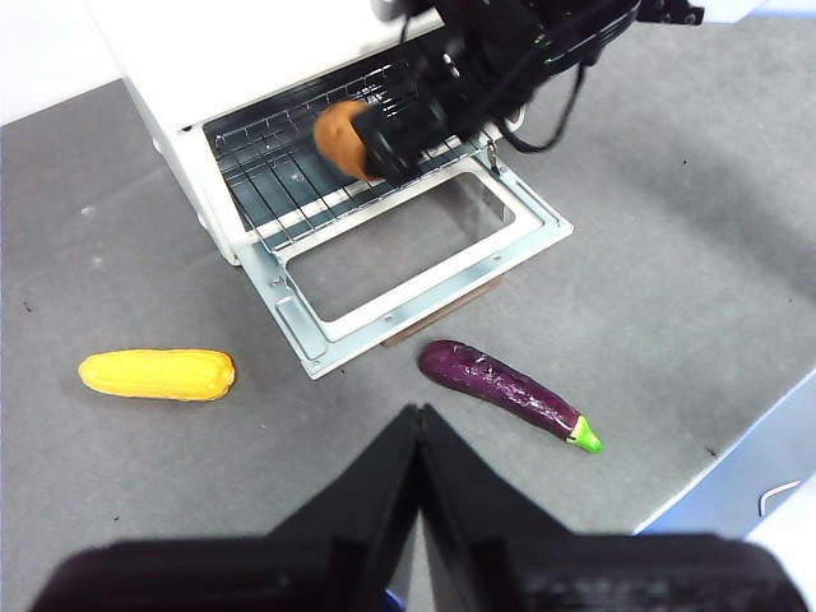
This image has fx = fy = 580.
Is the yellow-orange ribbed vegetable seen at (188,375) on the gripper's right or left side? Left
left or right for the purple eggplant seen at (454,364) Right
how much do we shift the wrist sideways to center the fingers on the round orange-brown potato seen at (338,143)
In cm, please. 6.6 cm left
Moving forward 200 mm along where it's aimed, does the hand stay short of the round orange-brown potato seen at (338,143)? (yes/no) Yes
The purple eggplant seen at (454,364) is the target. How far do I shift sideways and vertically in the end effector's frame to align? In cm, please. 3.1 cm right and 15.0 cm down
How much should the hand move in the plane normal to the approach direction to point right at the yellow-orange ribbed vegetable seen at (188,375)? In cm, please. 19.7 cm left and 15.8 cm down
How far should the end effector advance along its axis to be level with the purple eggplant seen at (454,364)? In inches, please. 13.6 in
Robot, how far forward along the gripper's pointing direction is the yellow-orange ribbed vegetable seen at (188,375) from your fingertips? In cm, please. 33.9 cm
